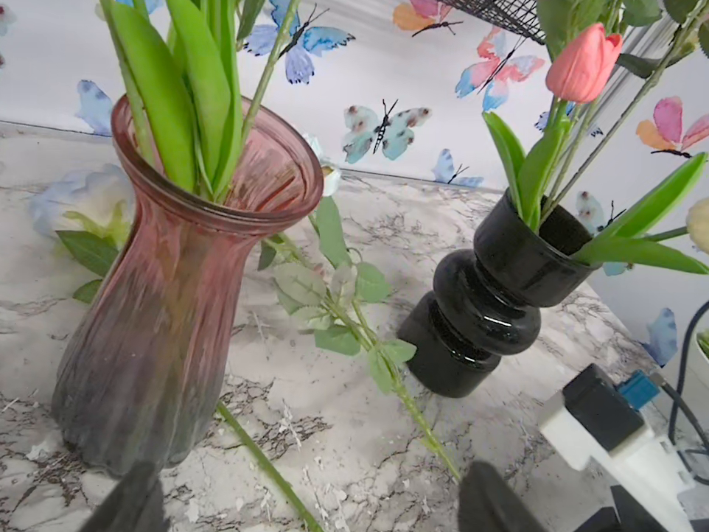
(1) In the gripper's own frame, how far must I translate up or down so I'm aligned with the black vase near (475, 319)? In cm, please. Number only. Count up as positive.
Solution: -19.5
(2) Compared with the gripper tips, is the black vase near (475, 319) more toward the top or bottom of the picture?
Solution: Top
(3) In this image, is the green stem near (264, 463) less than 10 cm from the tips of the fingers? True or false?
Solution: False
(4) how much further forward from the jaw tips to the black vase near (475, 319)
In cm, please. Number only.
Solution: 28.1
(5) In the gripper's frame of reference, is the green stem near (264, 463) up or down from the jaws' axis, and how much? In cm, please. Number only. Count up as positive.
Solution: -21.9
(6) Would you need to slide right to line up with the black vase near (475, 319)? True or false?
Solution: True
